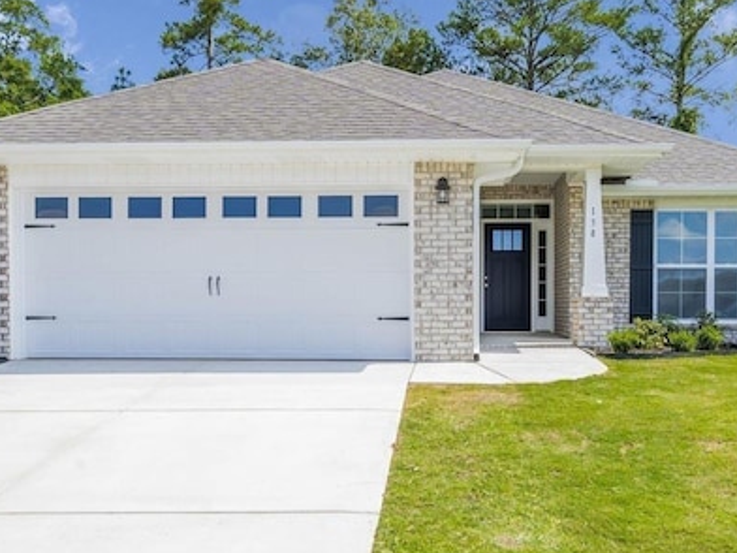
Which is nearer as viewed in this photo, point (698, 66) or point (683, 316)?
point (683, 316)

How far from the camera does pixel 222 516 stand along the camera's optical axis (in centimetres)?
375

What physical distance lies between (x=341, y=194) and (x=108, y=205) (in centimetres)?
305

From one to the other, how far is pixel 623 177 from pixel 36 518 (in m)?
8.99

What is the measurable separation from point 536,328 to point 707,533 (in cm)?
834

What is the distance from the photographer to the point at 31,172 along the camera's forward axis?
28.2ft

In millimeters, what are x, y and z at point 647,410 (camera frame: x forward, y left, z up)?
(5904, -2544, -1217)

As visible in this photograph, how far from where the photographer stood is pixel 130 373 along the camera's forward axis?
774 centimetres

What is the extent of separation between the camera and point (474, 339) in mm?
8341

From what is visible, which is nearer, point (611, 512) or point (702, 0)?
point (611, 512)

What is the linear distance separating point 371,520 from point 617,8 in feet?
85.4

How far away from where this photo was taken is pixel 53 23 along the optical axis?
26.7 m

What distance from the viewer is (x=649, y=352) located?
30.1ft

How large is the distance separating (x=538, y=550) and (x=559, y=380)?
4207 millimetres

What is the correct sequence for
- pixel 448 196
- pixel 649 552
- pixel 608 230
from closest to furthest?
pixel 649 552 → pixel 448 196 → pixel 608 230

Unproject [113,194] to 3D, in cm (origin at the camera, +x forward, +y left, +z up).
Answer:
(863, 330, 107)

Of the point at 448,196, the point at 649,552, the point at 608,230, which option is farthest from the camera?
the point at 608,230

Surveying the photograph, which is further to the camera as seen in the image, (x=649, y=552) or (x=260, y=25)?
(x=260, y=25)

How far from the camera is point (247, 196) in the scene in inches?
334

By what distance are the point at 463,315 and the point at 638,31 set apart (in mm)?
21779

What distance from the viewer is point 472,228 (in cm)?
813

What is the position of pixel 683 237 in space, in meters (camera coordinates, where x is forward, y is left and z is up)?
(10.35, -5.10, 0.63)

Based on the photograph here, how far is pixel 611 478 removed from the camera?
13.7 ft
